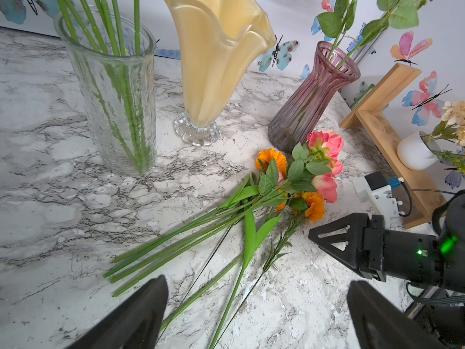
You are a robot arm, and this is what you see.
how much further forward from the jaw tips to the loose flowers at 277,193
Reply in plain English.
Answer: That'd be 260 mm.
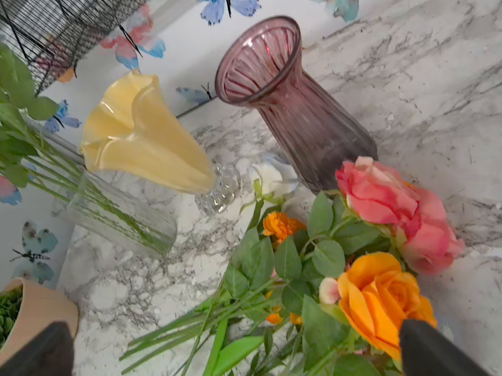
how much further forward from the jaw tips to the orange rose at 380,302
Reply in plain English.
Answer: That'd be 121 mm.
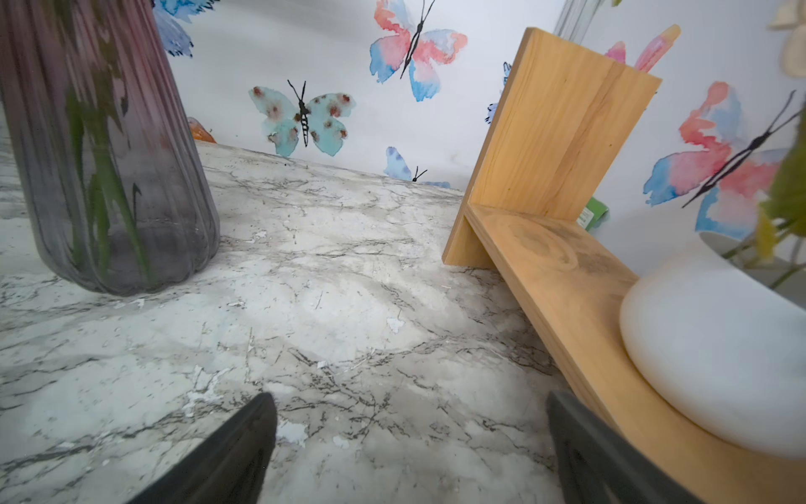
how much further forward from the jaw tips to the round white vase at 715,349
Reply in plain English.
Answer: That'd be 39 mm.
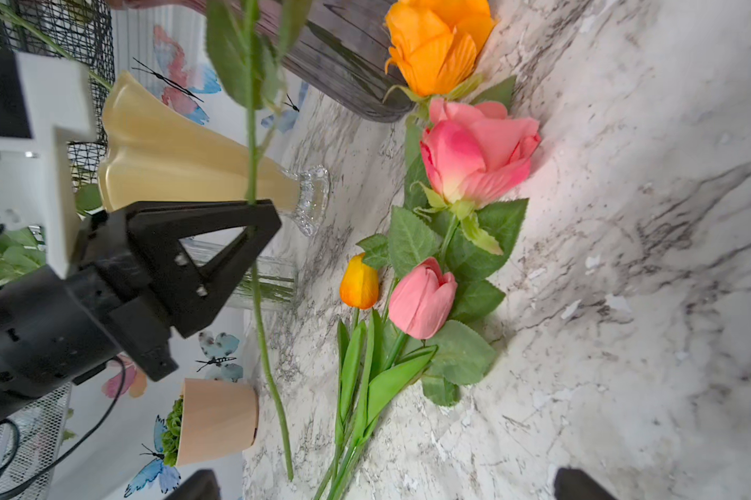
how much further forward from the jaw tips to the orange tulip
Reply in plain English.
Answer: That'd be 212 mm.
